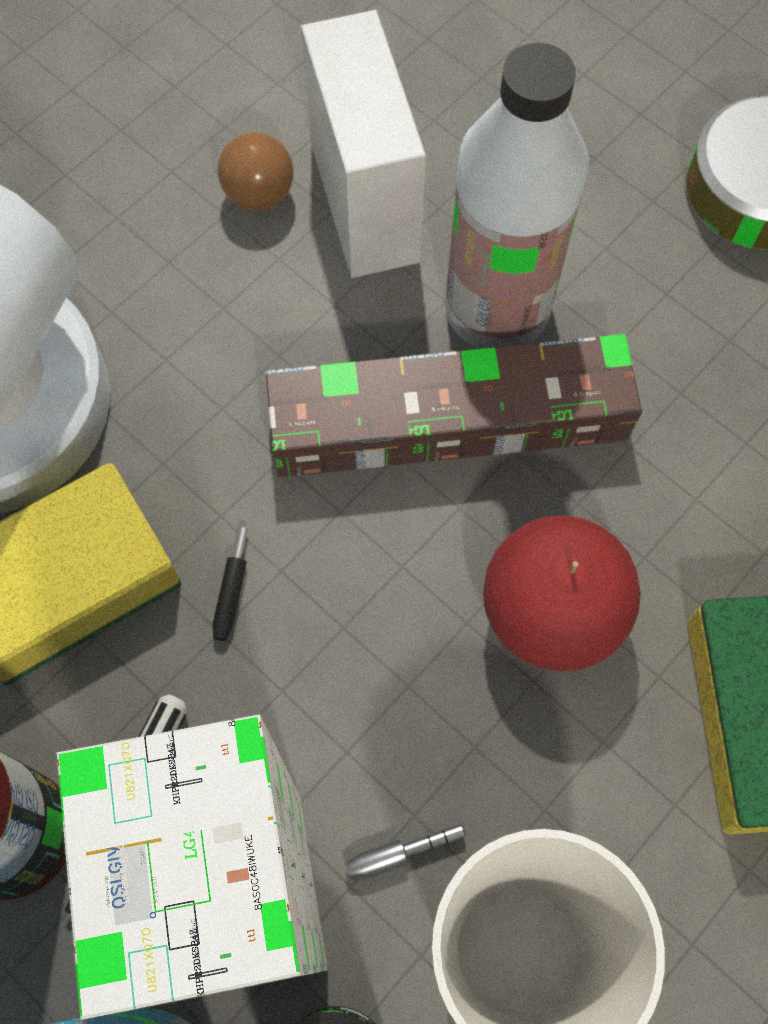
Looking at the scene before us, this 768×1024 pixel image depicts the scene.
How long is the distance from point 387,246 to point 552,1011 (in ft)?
1.287

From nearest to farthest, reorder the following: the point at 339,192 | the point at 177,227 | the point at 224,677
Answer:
the point at 224,677, the point at 339,192, the point at 177,227

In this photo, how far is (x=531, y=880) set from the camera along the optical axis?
20.48 inches

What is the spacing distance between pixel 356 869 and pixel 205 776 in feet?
0.633

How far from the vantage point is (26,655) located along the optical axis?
0.558 m

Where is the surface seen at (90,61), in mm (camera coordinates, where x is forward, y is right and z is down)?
(716, -179, -275)

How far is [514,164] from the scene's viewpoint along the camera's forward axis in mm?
510

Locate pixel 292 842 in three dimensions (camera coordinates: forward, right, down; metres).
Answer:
(0.430, -0.034, 0.121)

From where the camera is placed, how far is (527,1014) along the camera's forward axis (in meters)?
0.521

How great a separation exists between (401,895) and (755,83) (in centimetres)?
51.7

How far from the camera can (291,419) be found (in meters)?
0.590

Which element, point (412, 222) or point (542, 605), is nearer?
point (542, 605)

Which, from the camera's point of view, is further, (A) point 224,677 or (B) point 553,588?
(A) point 224,677

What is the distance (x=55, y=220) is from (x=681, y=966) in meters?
0.516

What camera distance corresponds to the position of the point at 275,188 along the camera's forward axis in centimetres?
64.9

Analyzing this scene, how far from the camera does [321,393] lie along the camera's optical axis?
59.5 centimetres

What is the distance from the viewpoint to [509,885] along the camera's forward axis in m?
0.532
